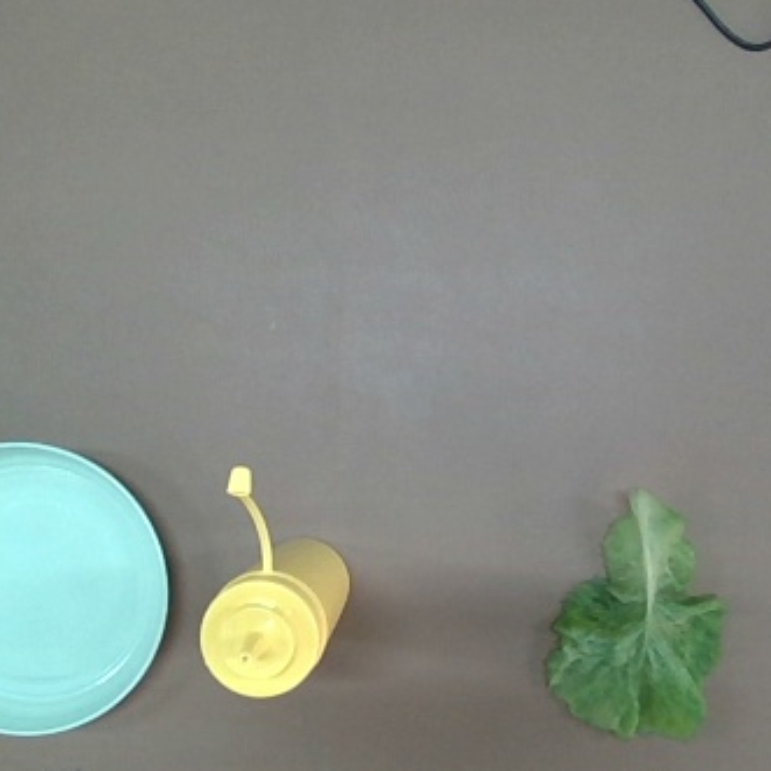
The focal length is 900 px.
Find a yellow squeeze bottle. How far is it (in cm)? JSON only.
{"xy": [273, 630], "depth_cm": 44.9}
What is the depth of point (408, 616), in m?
0.624
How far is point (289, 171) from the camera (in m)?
0.608
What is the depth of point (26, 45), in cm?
60.6
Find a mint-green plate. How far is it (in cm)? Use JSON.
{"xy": [22, 588], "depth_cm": 61.7}
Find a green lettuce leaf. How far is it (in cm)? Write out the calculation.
Pixel: (637, 646)
Endpoints: (612, 732), (670, 509)
Span in pixels = sqrt((670 - 612)**2 + (732 - 509)**2) = 230 px
True span ~ 15.7 cm
Depth = focal length * true span / span in pixels = 900 * 15.7 / 230 = 61.4 cm
